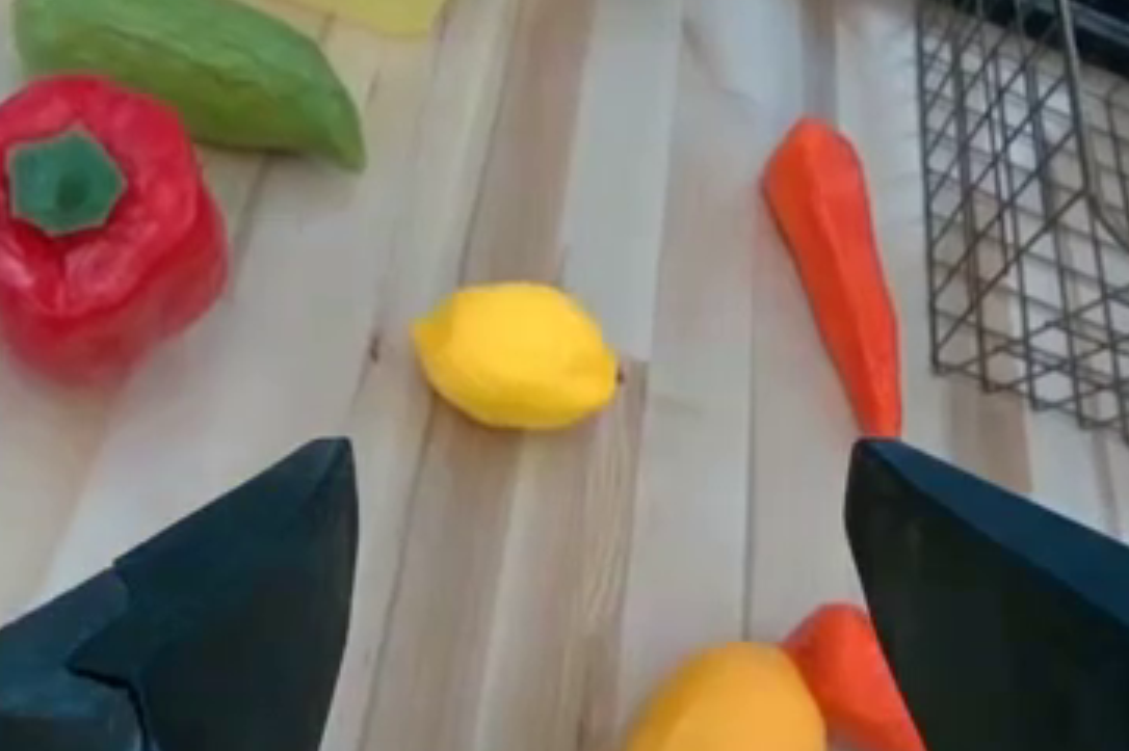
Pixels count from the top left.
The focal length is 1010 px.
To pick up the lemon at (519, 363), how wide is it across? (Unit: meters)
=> approximately 0.066 m
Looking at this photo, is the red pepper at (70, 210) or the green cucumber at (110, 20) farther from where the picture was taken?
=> the green cucumber
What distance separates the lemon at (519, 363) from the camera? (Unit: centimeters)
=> approximately 32.4 cm
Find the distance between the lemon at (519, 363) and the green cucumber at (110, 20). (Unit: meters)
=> approximately 0.179 m
